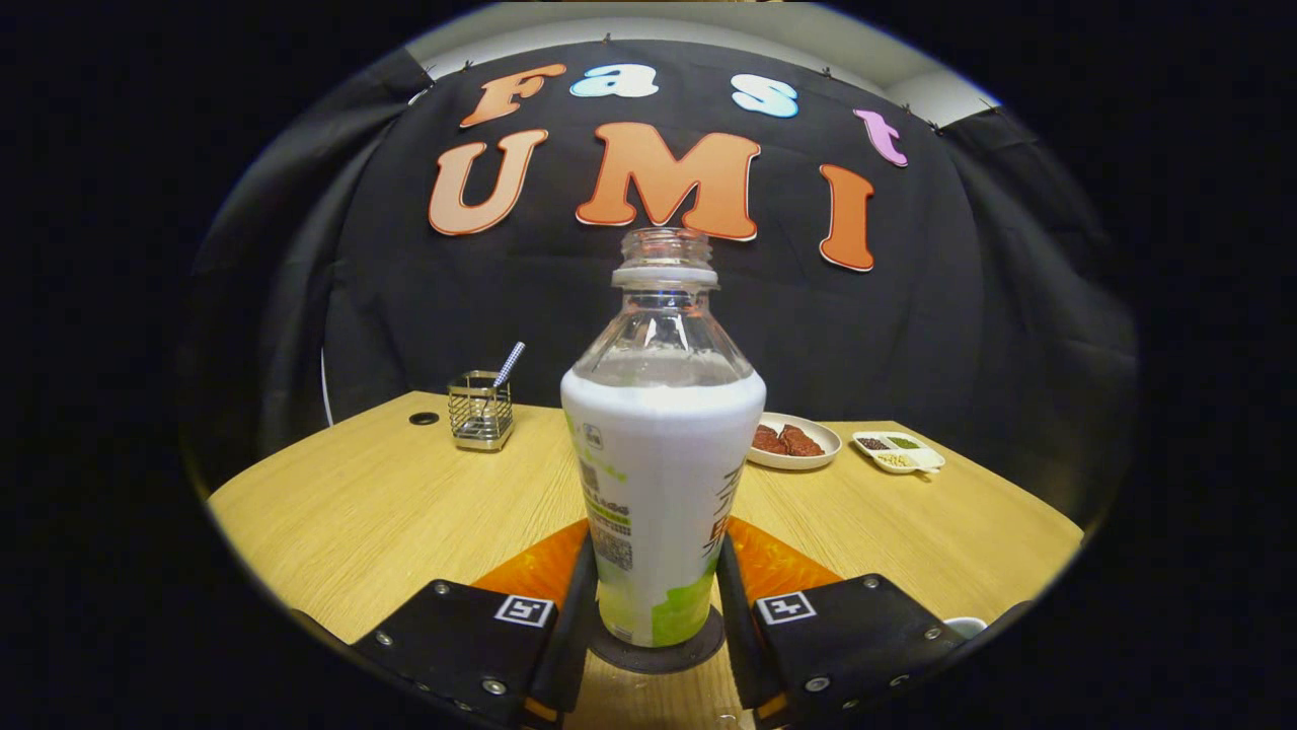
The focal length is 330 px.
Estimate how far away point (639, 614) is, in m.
0.105
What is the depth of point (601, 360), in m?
0.085
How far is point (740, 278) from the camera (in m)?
0.624
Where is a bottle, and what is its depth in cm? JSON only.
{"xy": [664, 388], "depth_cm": 7.6}
